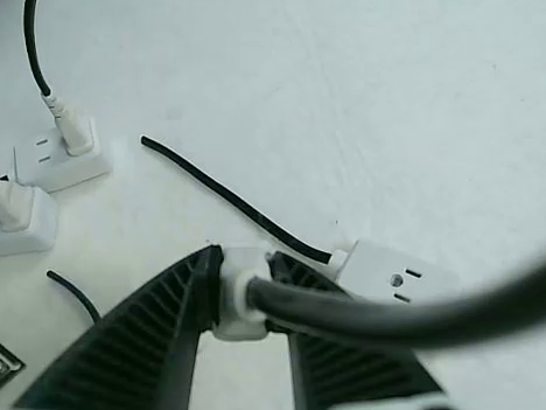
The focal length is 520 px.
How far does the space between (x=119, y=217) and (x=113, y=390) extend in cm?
20.1

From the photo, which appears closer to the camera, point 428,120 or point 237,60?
point 428,120

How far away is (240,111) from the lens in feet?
0.971

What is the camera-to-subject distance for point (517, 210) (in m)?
0.247

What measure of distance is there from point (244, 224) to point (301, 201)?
3.1cm

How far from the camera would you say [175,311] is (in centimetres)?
11.0

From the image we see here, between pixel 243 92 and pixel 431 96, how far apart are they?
0.104m

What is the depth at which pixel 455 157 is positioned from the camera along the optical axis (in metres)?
0.264

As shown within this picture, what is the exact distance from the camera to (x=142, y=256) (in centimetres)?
26.7

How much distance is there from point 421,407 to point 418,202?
0.614 ft

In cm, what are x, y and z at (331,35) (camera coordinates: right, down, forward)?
(3.5, -10.1, 31.0)

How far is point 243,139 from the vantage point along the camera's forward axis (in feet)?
0.944

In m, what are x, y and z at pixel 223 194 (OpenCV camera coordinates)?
(-0.026, -0.005, 0.271)

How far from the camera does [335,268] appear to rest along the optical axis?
0.791ft

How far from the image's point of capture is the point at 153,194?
281mm

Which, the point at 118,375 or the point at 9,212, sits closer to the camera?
the point at 118,375

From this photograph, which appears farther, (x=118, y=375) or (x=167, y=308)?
(x=167, y=308)

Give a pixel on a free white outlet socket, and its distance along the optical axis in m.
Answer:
(391, 276), 0.225 m
